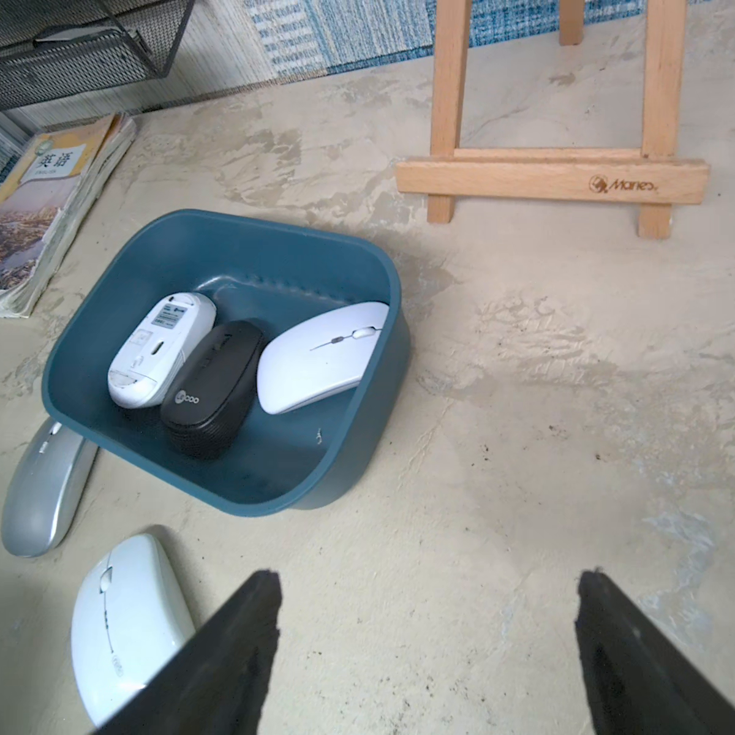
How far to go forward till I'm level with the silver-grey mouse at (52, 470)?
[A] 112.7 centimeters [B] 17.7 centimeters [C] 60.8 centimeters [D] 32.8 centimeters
B
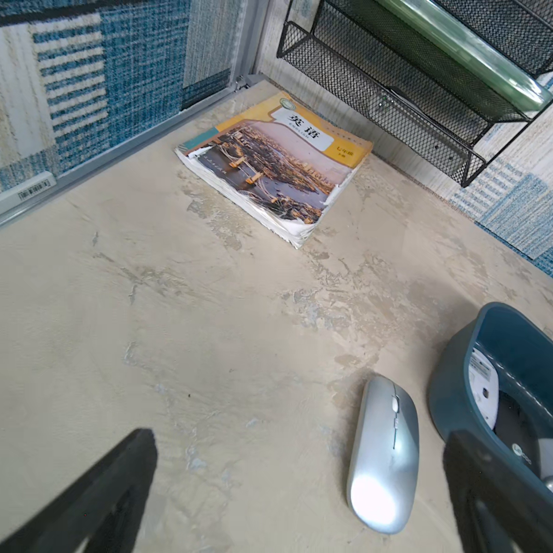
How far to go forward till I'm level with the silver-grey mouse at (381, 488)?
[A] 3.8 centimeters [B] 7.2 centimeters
B
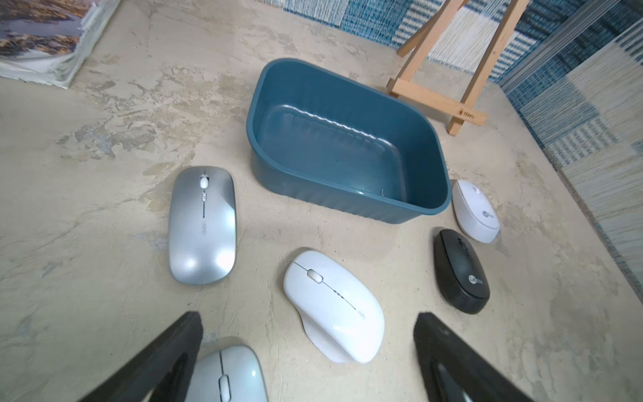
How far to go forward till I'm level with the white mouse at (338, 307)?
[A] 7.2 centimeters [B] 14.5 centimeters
A
